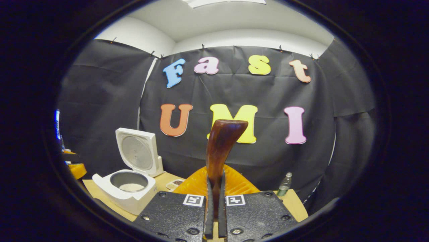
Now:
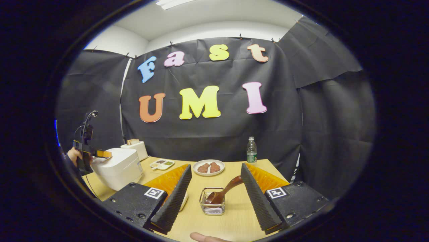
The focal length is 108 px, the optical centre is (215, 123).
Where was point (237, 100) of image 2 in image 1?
[276, 126]
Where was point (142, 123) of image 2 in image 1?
[161, 135]
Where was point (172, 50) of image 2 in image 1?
[204, 55]
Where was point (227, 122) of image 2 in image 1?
[261, 151]
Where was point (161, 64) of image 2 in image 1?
[190, 69]
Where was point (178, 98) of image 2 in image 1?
[208, 115]
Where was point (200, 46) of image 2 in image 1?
[237, 54]
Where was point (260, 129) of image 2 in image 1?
[294, 160]
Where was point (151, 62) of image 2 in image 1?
[179, 65]
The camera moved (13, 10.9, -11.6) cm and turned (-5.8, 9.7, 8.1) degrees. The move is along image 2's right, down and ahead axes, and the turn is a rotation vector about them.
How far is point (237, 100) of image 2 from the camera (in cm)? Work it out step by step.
In image 1: (276, 126)
Lens distortion: too large to triangulate
Estimated depth ≈ 84.3 cm
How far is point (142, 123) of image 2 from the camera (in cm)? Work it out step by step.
In image 1: (161, 135)
Lens distortion: too large to triangulate
Estimated depth ≈ 88.8 cm
